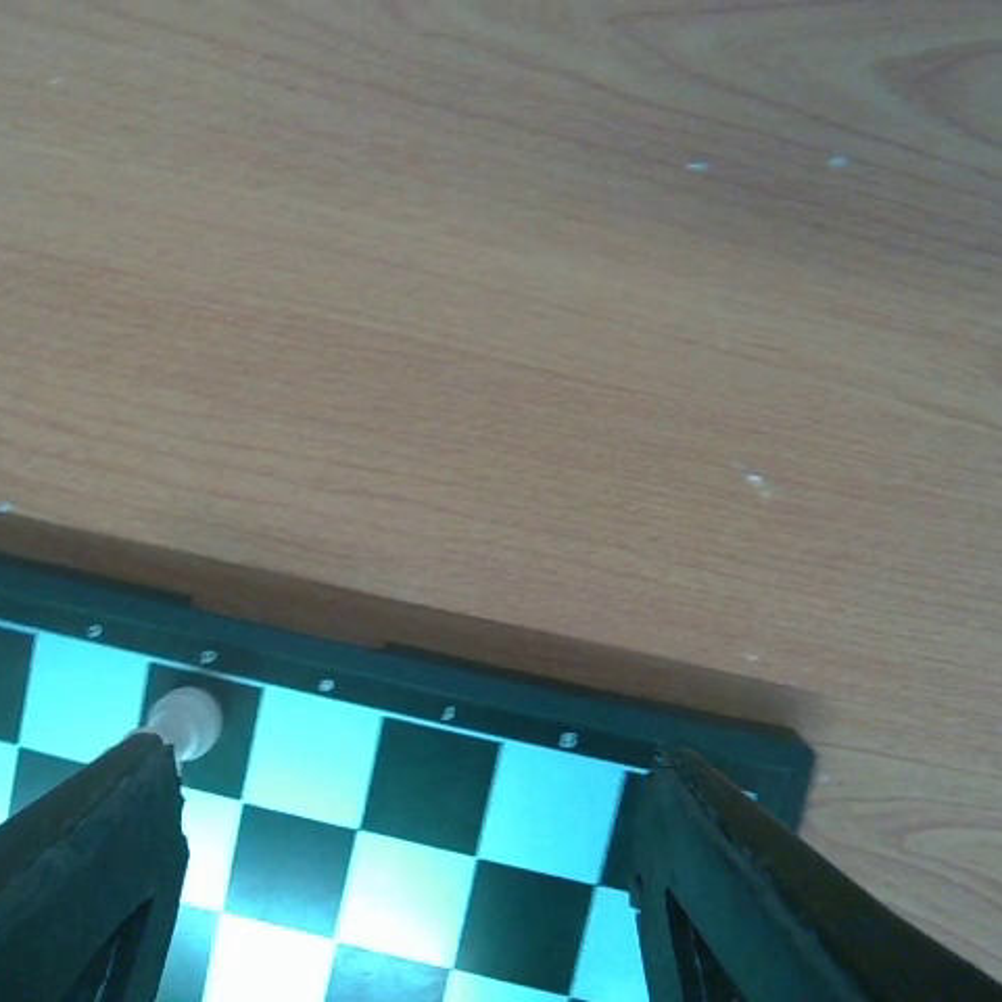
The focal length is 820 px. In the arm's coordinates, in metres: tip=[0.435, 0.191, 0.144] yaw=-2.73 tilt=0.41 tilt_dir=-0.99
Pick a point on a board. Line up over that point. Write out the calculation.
Board: pixel (403, 819)
Where the gripper would land: (453, 605)
Gap right in the picture ≈ -0.012 m
Gap up in the picture ≈ -0.054 m
Picture right, in the arm's axes = (cos(yaw), sin(yaw)) = (cos(-2.73), sin(-2.73)) = (-0.916, -0.400)
Picture up, in the arm's axes = (-sin(yaw), cos(yaw)) = (0.400, -0.916)
Move = gap right × picture right + gap up × picture up = -0.012 × (-0.916, -0.400) + (-0.054) × (0.400, -0.916) = (-0.011, 0.054) m
New position = tip + move = (0.435, 0.191) + (-0.011, 0.054) = (0.424, 0.245) m
Distance to move = √((-0.011)² + 0.054²) = 0.055 m
Already lined up (within 0.02 m)? 0.055 ≥ 0.02, so no
